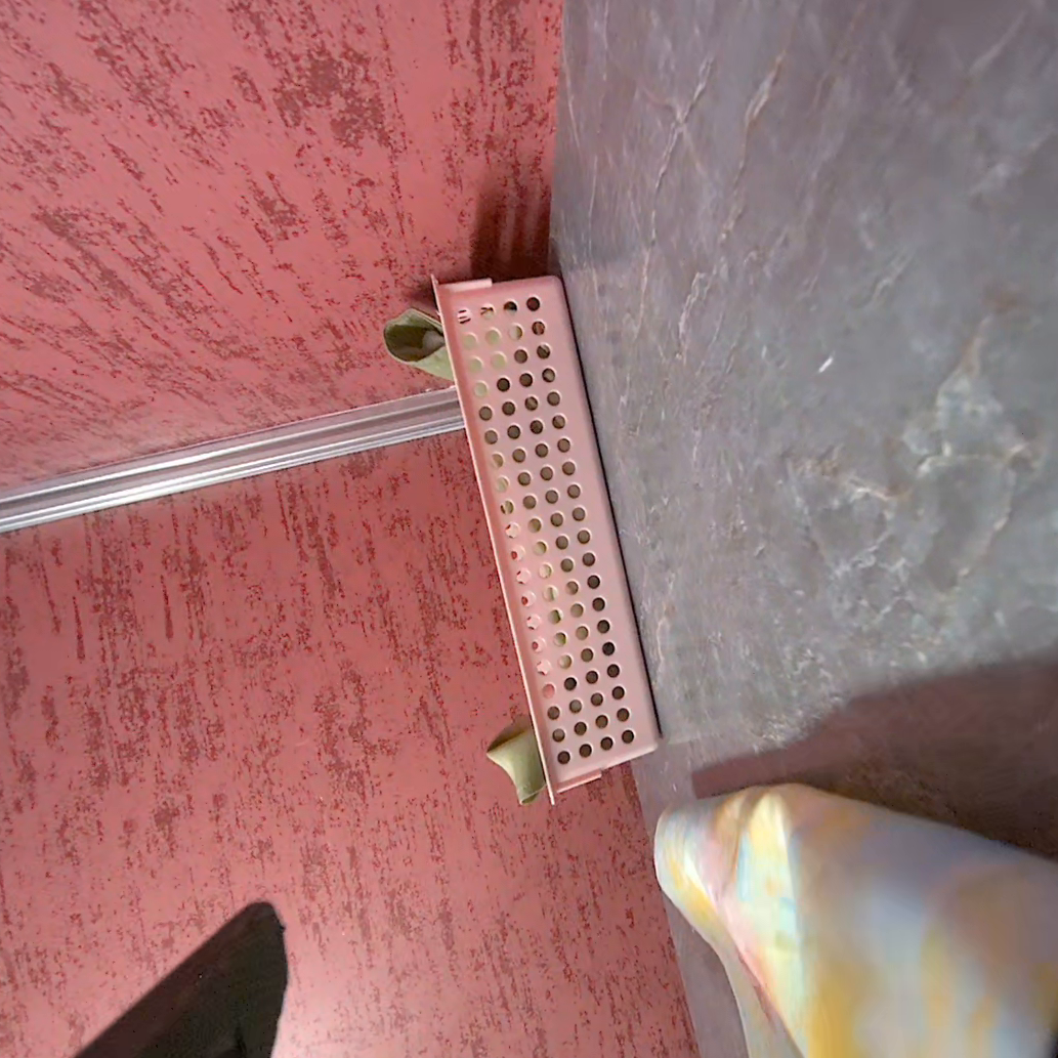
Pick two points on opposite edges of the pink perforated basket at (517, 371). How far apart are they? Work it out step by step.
Real size ≈ 31.1 cm
Opposite edges: (497, 284), (607, 769)
Size in the image = √((607 − 497)² + (769 − 284)²) = 497 px
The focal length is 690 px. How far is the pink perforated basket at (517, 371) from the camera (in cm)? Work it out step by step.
Depth = focal length × real size / size in the image = 690 × 31.1 / 497 = 43.2 cm
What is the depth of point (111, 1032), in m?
0.070
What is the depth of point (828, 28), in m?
0.127
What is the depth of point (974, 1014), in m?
0.090
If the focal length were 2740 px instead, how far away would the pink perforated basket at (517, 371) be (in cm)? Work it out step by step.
Depth = focal length × real size / size in the image = 2740 × 31.1 / 497 = 171.5 cm
